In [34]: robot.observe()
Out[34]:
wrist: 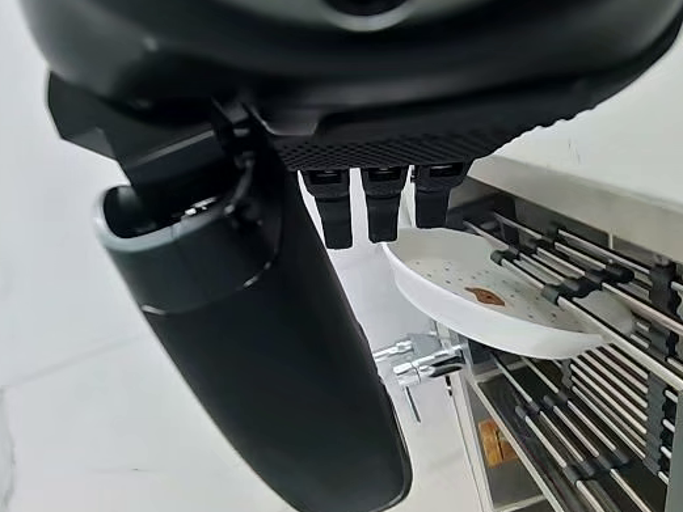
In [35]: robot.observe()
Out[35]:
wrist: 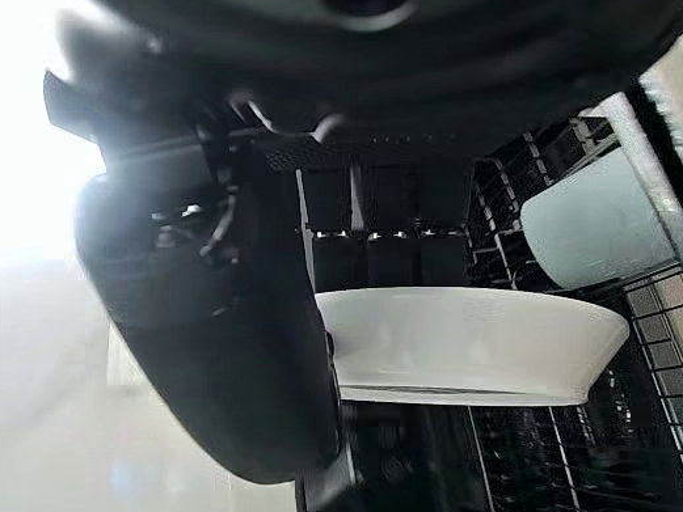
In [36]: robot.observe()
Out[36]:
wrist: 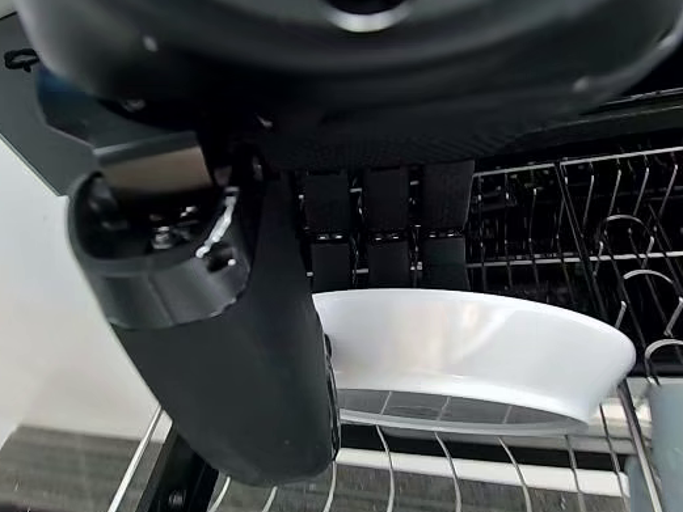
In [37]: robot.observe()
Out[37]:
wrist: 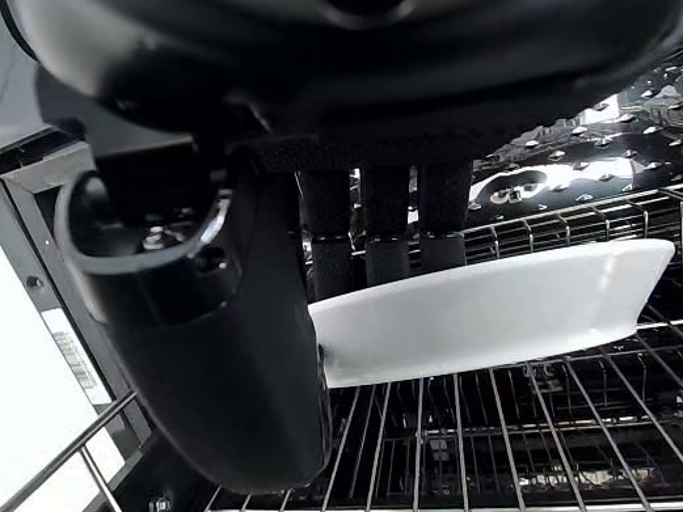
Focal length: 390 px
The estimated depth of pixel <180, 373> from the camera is 6.6 centimetres.
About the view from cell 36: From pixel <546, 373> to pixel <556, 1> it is 11.3 centimetres.
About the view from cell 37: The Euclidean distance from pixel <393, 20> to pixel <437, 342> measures 9.4 centimetres.
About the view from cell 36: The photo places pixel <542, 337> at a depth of 12.2 centimetres.
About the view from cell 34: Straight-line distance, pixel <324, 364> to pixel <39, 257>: 66.2 centimetres.
